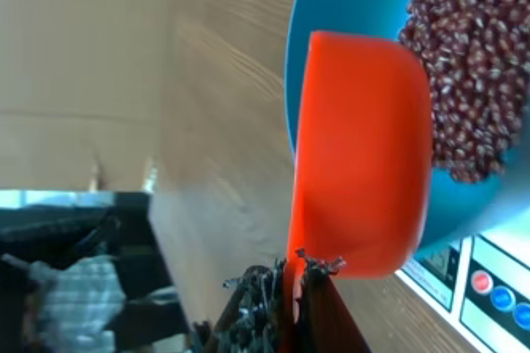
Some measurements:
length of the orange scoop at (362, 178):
5.6 centimetres
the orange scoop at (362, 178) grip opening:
3.1 centimetres
